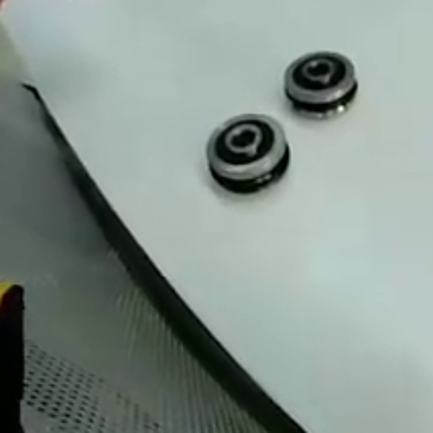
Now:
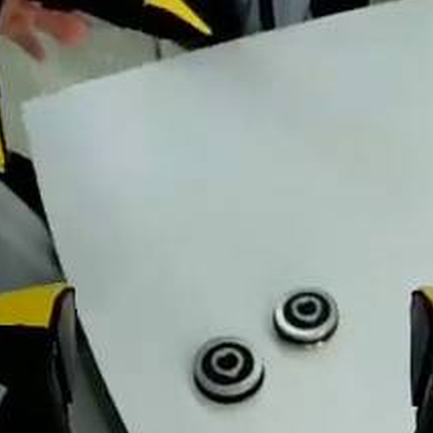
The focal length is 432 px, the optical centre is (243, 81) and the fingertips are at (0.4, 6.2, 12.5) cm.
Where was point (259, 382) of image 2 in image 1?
[282, 159]
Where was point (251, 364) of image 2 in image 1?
[270, 137]
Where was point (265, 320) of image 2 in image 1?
[276, 93]
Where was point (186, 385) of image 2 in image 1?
[200, 184]
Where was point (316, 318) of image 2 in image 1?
[330, 77]
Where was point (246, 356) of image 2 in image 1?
[264, 129]
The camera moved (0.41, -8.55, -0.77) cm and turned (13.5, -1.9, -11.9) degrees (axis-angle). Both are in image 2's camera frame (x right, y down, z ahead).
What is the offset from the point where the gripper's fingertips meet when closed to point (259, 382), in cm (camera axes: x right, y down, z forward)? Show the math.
Same point in image 1: (282, 159)
Lens distortion: too large to triangulate
Depth by eye ≈ 21.1 cm
Right of the camera ≈ 0.9 cm
Down from the camera ≈ 17.8 cm
Offset = (right, down, depth) - fingertips = (0.9, 17.8, 21.1) - (0.4, 6.2, 12.5) = (0.5, 11.6, 8.6) cm
If I closed now, would that point be between the fingertips? no
